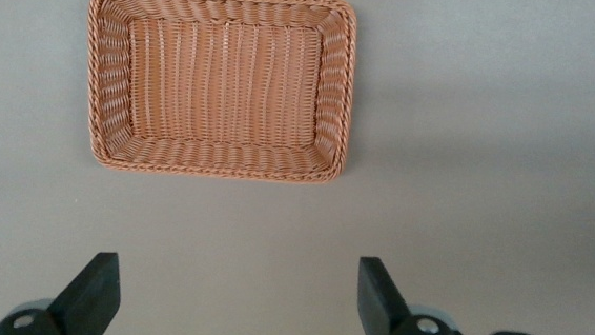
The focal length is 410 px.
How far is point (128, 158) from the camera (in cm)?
56.3
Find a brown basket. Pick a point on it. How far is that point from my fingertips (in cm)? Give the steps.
Where the fingertips would meet: pixel (239, 278), depth ~ 16.4 cm
Brown basket: pixel (216, 82), depth ~ 58.8 cm
Forward = object depth - fingertip depth = 58.8 - 16.4 = 42.4 cm
Right of the fingertips ~ -6.0 cm
Down from the fingertips ~ -12.2 cm
Distance = sqrt(forward**2 + right**2 + down**2) = sqrt(42.4**2 + (-6.0)**2 + (-12.2)**2) = 44.5 cm
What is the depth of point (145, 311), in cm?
65.3
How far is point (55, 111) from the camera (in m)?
0.601
